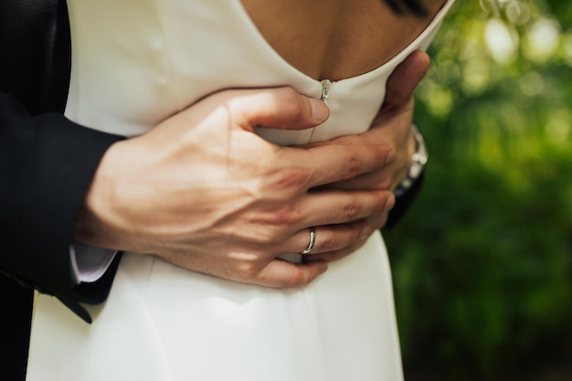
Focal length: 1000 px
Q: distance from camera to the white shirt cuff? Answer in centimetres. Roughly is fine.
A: 53 cm
